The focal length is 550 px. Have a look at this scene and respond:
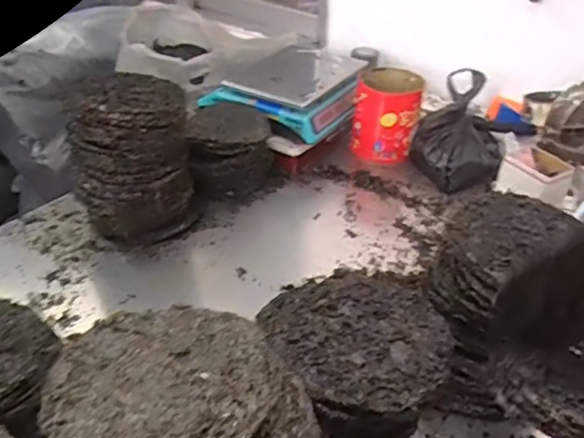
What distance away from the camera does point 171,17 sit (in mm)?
1904

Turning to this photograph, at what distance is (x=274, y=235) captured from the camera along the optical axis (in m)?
1.139

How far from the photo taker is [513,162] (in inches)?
45.28

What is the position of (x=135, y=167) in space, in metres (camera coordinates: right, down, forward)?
(-0.275, -0.091, 0.971)

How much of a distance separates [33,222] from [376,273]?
27.96 inches

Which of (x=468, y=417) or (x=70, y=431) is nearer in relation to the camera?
(x=70, y=431)

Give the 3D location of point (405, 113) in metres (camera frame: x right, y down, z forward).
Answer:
(0.271, -0.251, 1.320)

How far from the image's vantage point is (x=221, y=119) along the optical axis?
1239 millimetres

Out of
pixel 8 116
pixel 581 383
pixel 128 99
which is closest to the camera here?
pixel 581 383

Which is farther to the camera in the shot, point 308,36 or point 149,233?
point 308,36

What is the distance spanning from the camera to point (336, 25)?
5.932 ft

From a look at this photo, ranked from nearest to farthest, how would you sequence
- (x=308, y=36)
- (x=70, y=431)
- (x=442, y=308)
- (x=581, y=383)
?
(x=70, y=431)
(x=581, y=383)
(x=442, y=308)
(x=308, y=36)

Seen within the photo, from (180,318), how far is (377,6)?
143.7cm

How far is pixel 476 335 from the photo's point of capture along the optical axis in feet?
2.451

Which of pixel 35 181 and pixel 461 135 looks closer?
pixel 461 135

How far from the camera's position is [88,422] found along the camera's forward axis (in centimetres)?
45.0

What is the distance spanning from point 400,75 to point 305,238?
0.546 meters

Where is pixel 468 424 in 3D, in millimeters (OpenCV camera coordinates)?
(248, 288, 779)

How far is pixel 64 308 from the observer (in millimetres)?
939

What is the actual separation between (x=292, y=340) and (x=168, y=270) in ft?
1.549

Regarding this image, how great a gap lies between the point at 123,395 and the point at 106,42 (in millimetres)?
1716

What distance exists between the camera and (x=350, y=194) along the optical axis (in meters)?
1.277

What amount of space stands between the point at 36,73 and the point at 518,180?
143.8 cm
